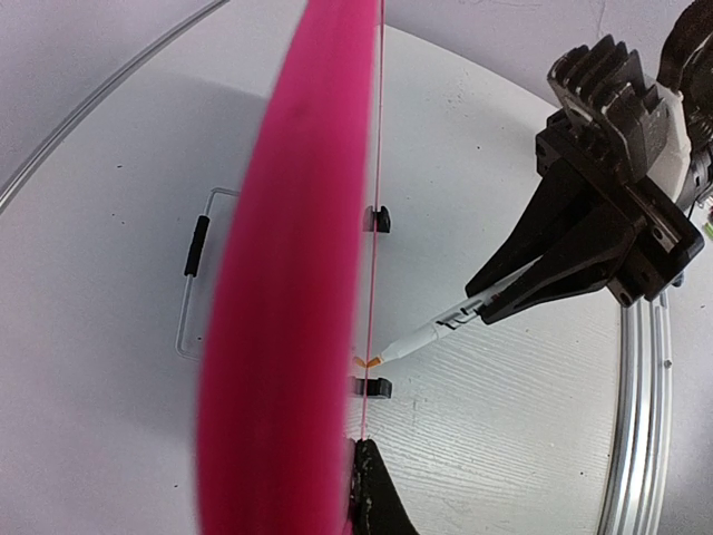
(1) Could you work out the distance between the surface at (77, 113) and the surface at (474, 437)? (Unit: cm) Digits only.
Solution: 56.2
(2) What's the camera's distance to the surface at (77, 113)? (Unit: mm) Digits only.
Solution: 364
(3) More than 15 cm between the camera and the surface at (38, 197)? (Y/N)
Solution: Y
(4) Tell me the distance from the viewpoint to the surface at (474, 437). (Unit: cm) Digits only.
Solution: 29.2
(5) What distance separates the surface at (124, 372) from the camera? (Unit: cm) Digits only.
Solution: 25.9
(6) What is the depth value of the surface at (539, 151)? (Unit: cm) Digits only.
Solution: 18.2
